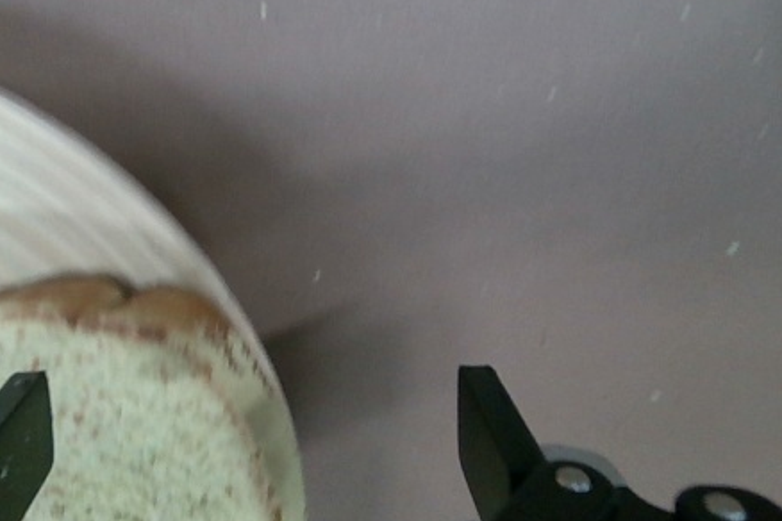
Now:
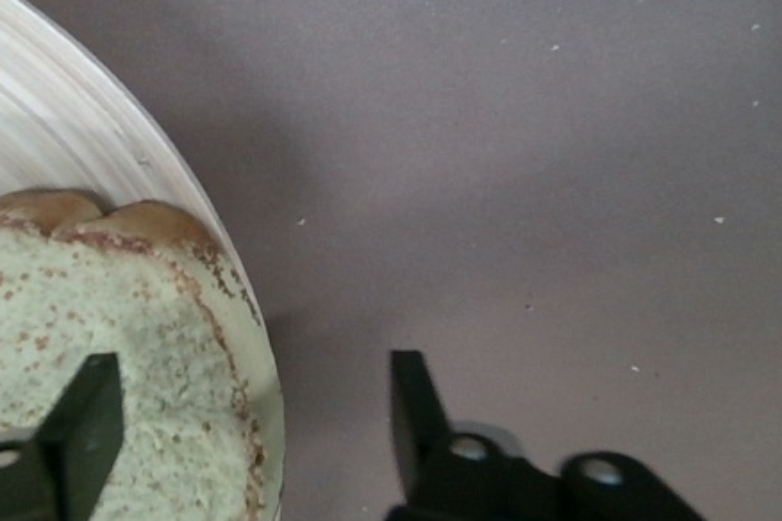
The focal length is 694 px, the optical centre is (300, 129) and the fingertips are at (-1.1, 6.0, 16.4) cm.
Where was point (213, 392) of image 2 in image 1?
[230, 462]
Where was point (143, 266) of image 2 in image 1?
[159, 352]
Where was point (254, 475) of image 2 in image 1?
out of view
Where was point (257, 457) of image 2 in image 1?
[276, 518]
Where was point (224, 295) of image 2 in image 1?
[234, 373]
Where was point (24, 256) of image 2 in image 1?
[55, 344]
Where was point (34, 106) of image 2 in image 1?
[55, 203]
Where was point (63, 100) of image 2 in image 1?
[79, 199]
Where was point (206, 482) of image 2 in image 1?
out of view
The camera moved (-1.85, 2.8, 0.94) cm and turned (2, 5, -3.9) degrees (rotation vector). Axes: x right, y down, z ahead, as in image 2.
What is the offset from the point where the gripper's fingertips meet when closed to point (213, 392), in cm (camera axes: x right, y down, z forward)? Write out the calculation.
Match in image 1: (230, 462)
Lens distortion: small
Corrected for the turn = (230, 462) rotated by (-2, -5, 3.9) degrees = (142, 490)
Disparity in y = 490 - 392 = 98 px
Pixels from centre = 490 - 129 = 361 px
Depth = (focal length × move down - pixels from centre × move ahead) / disparity = (694 × 2.8 - 361 × 0.94) / 98 = (1943.2 - 339.34) / 98 = 1603.86 / 98 = 16.4 cm
Right of the camera = (x - centre x) × depth / focal length = (213 - 300) × 16.4 / 694 = -2.1 cm
Down from the camera = (y - centre y) × depth / focal length = (392 - 129) × 16.4 / 694 = 6.2 cm
From the fingertips = (right, down, depth) - fingertips = (-2.1, 6.2, 16.4) - (-1.1, 6.0, 16.4) = (-1.0, 0.2, 0.0) cm
Between the fingers? yes
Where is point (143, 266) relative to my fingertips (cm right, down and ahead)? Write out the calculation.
Match in image 1: (159, 352)
Lens distortion: small
Corrected for the turn = (159, 352) rotated by (-2, -5, 3.9) degrees = (76, 372)
Disparity in y = 372 - 266 = 106 px
Pixels from centre = 372 - 129 = 243 px
Depth = (focal length × move down - pixels from centre × move ahead) / disparity = (694 × 2.8 - 243 × 0.94) / 106 = (1943.2 - 228.42) / 106 = 1714.78 / 106 = 16.2 cm
Right of the camera = (x - centre x) × depth / focal length = (143 - 300) × 16.2 / 694 = -3.7 cm
Down from the camera = (y - centre y) × depth / focal length = (266 - 129) × 16.2 / 694 = 3.2 cm
From the fingertips = (right, down, depth) - fingertips = (-3.7, 3.2, 16.2) - (-1.1, 6.0, 16.4) = (-2.6, -2.8, -0.2) cm
Between the fingers? no
